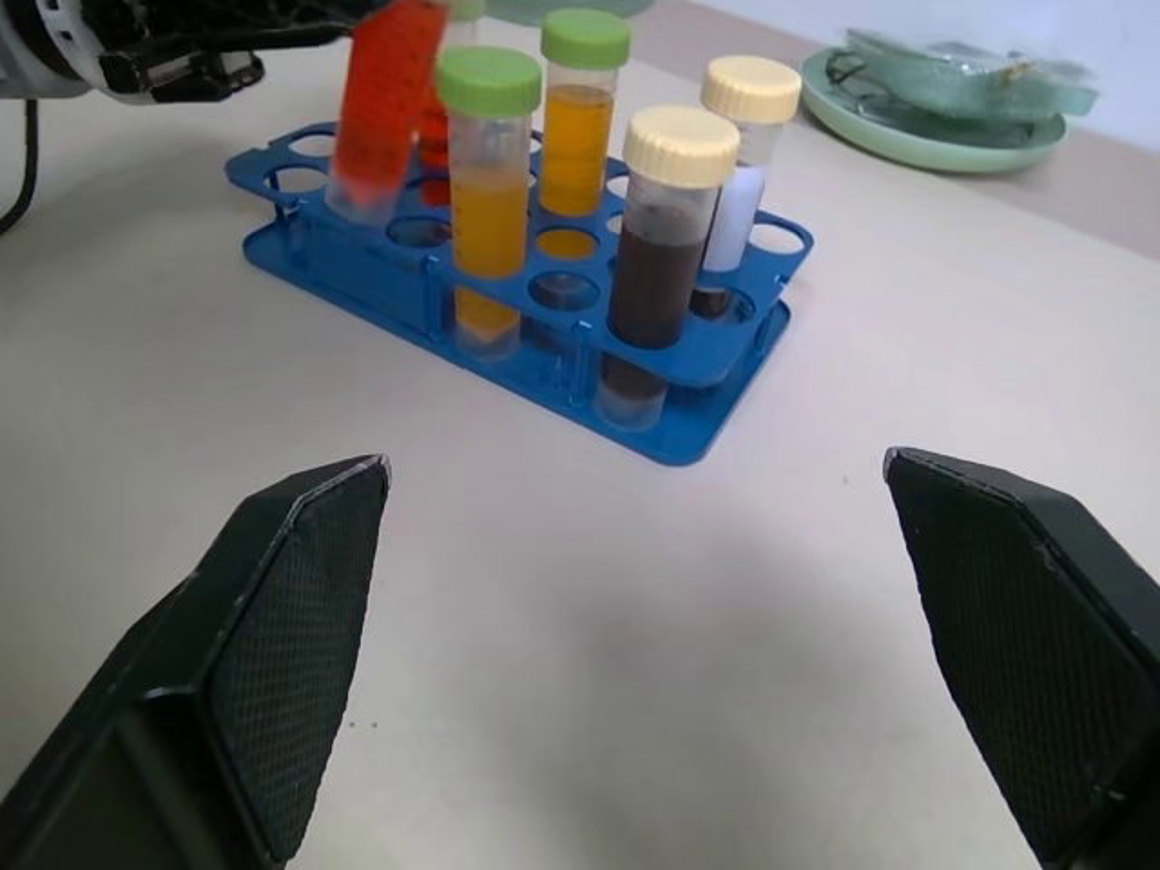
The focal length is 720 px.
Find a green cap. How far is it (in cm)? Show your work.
Pixel: (582, 37)
Opposite edges: (542, 39), (629, 39)
Span in the image = 629 − 542 = 87 px
Real span ≈ 3.3 cm
Depth = focal length × real span ÷ span in the image = 720 × 3.3 ÷ 87 = 27.3 cm
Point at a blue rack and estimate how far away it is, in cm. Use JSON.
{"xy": [392, 276], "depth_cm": 29.2}
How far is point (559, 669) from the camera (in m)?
0.21
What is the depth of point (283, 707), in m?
0.07
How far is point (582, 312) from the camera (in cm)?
26.1
